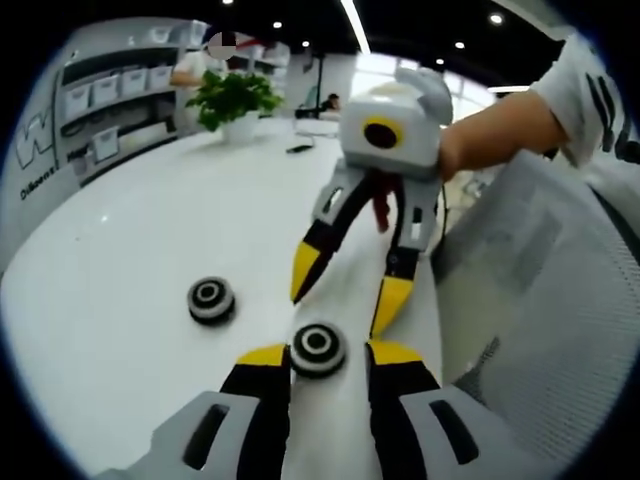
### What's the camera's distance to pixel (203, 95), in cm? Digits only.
50.2

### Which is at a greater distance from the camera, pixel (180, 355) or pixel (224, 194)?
pixel (224, 194)

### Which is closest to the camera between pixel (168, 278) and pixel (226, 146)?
pixel (168, 278)

